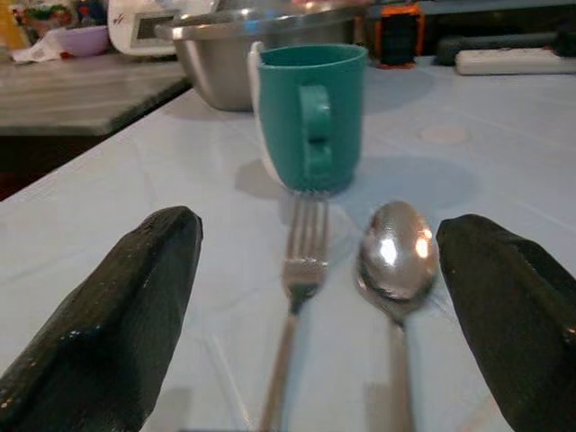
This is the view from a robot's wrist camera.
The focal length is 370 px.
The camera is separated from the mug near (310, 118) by 214 millimeters.
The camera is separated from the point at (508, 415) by 71 millimeters.
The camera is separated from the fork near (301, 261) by 214 millimeters.
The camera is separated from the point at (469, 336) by 86 millimeters.
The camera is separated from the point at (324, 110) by 211 millimeters.
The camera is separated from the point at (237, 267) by 219 millimeters.
